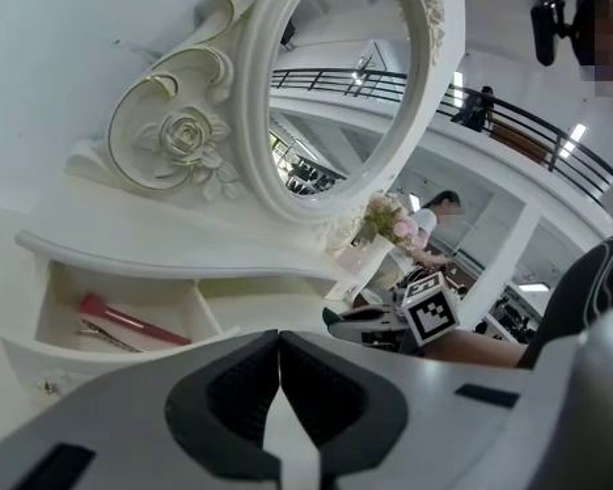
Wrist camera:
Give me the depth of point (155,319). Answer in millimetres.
175 mm.
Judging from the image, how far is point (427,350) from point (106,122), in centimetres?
49.3 cm.
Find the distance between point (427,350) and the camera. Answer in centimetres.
24.9 cm.
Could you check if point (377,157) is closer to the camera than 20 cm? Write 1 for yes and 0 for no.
0
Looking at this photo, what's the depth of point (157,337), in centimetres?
15.7 cm.
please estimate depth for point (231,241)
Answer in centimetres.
27.7 cm.
